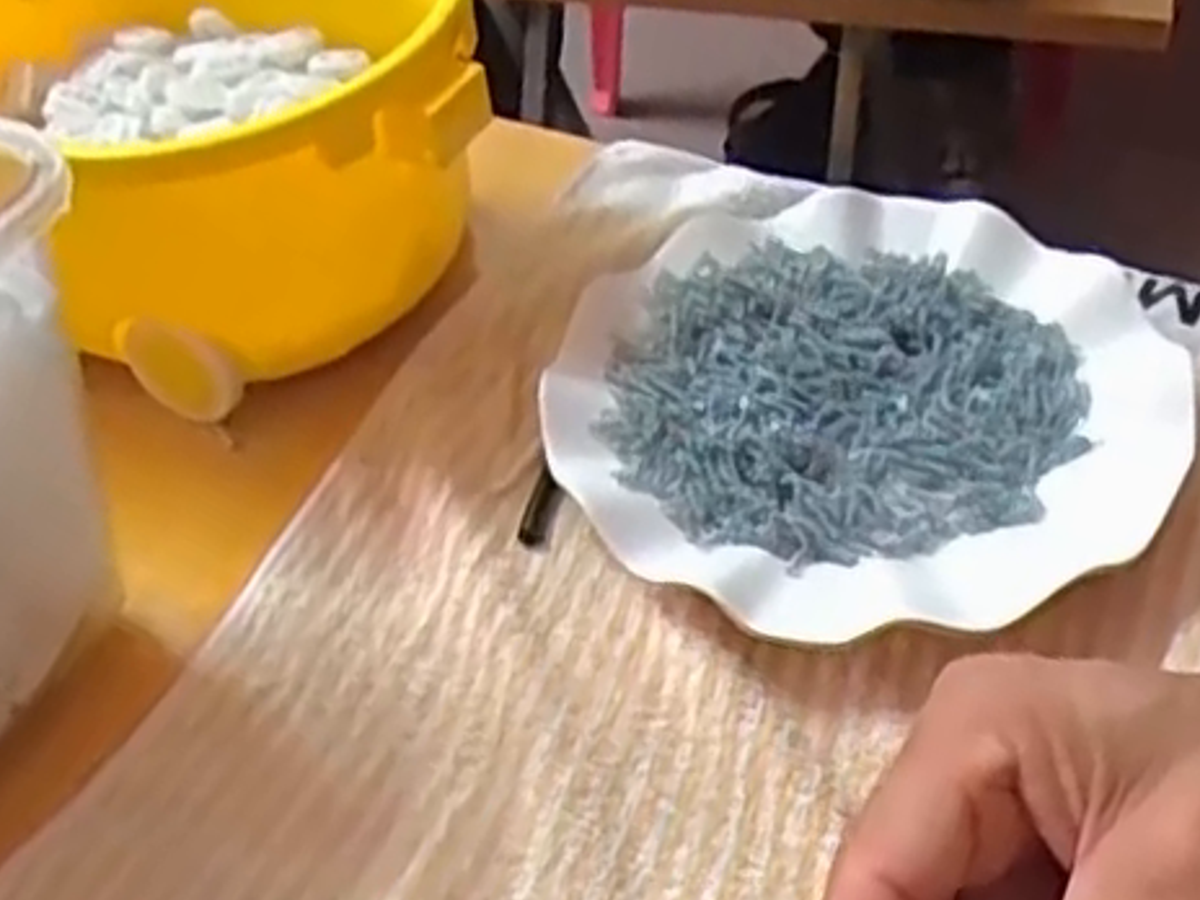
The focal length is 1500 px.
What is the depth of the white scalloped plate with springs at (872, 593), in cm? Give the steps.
Edges: (540, 416), (1196, 416)
Real size ≈ 19.8 cm
Size in the image = 1196 - 540 = 656 px
Distance from the camera = focal length * real size / size in the image = 1500 * 19.8 / 656 = 45.3 cm
